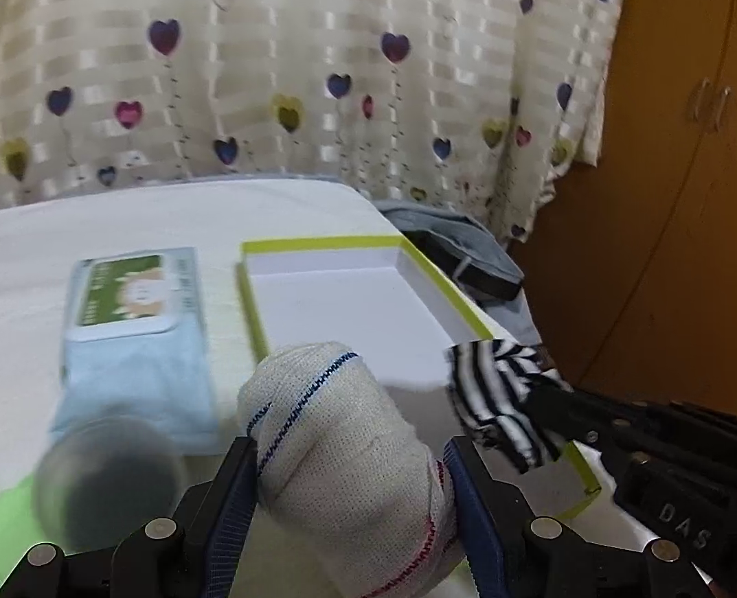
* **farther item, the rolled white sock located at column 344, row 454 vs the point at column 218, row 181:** The point at column 218, row 181.
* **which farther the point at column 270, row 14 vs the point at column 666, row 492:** The point at column 270, row 14.
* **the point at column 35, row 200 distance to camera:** 507 millimeters.
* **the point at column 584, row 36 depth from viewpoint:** 712 millimeters.
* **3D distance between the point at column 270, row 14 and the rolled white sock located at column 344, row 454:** 716 millimeters.
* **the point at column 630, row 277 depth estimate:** 833 millimeters.
